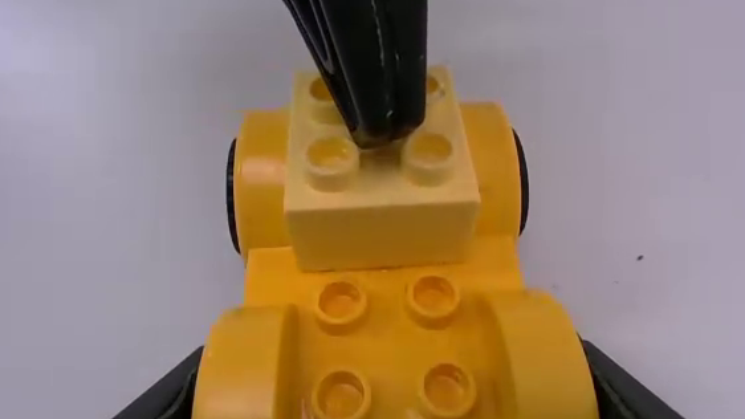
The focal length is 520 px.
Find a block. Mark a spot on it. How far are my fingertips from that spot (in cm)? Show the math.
Where the fingertips would meet: at (397, 373), depth: about 9.5 cm
Block: at (397, 206), depth: about 8.2 cm
Ahead = object depth - fingertip depth = 8.2 - 9.5 = -1.3 cm
Right of the fingertips: about 0.0 cm
Down from the fingertips: about -3.1 cm
Total distance = sqrt(ahead^2 + right^2 + down^2) = sqrt((-1.3)^2 + 0.0^2 + (-3.1)^2) = 3.4 cm
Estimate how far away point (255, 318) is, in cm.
7.9
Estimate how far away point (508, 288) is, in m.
0.09
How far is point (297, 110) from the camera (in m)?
0.09
